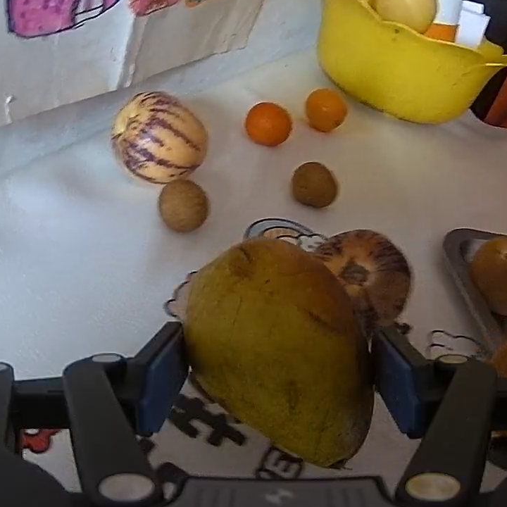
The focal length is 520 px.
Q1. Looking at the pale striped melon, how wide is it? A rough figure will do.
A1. For the pale striped melon, the width is 5 centimetres.

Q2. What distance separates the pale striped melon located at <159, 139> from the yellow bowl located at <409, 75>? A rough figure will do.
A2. The distance of the pale striped melon located at <159, 139> from the yellow bowl located at <409, 75> is about 27 centimetres.

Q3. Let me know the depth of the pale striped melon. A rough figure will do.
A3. From the viewpoint of this photo, the pale striped melon is 26 centimetres away.

